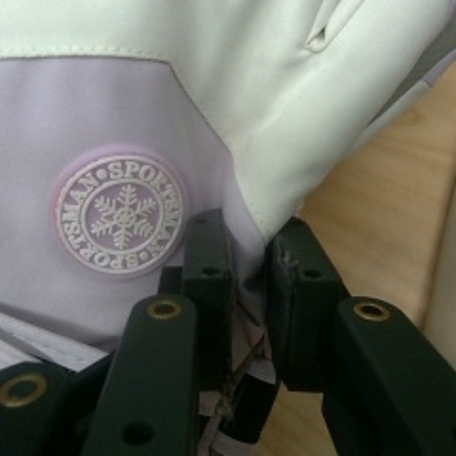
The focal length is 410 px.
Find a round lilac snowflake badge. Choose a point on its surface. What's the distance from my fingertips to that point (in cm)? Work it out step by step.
Where the fingertips would meet: at (235, 251), depth ≈ 11.2 cm
Round lilac snowflake badge: at (122, 217), depth ≈ 9.4 cm
Ahead = object depth - fingertip depth = 9.4 - 11.2 = -1.8 cm
Right of the fingertips ≈ -2.7 cm
Down from the fingertips ≈ -0.9 cm
Straight-line distance = sqrt(ahead^2 + right^2 + down^2) = sqrt((-1.8)^2 + (-2.7)^2 + (-0.9)^2) = 3.4 cm
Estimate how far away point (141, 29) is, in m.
0.081
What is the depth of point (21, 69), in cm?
8.1
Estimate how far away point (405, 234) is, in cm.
15.8
